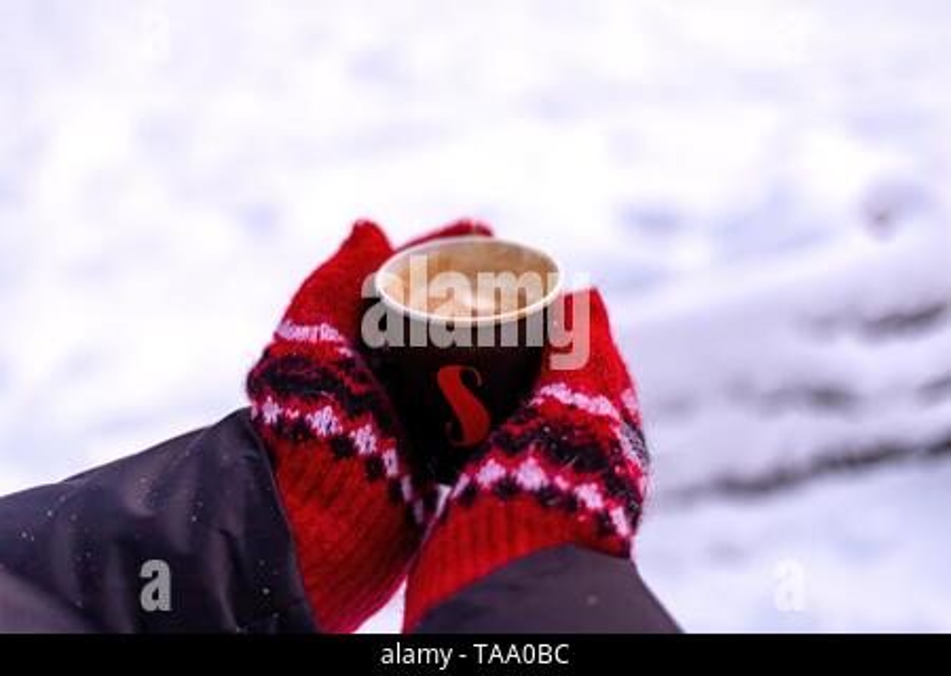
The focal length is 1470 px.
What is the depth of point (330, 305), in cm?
66.2
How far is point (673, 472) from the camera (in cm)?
86.0
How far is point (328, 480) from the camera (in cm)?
62.1
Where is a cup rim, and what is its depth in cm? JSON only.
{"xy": [468, 320], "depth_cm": 59.7}
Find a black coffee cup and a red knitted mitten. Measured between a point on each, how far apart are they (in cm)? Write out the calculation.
Black coffee cup: pixel (461, 339), depth ≈ 60.0 cm
Red knitted mitten: pixel (544, 474), depth ≈ 57.8 cm
Gap across the image ≈ 6.2 cm
Depth gap = 60.0 - 57.8 = 2.2 cm
Distance = √(gap across the image² + depth gap²) = √(6.2² + 2.2²) = 6.6 cm
